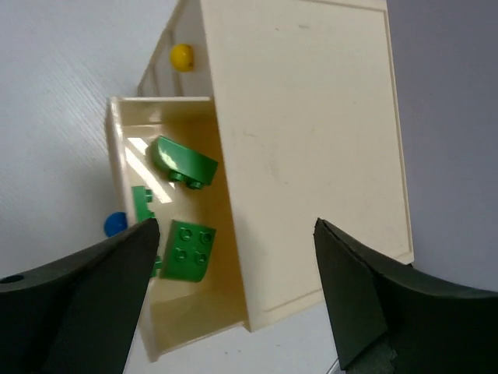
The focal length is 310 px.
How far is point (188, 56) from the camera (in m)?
0.211
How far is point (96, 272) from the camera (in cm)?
9.0
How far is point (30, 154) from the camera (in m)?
0.338
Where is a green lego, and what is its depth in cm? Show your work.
Location: (189, 245)
Opposite edges: (181, 279), (194, 224)
Size in pixels = √((194 - 181)² + (279 - 224)²) = 57 px
Actual size ≈ 4.3 cm
Distance from the camera = focal length · actual size / size in pixels = 310 · 4.3 / 57 = 23.4 cm
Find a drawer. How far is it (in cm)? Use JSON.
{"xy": [296, 74], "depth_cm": 21.4}
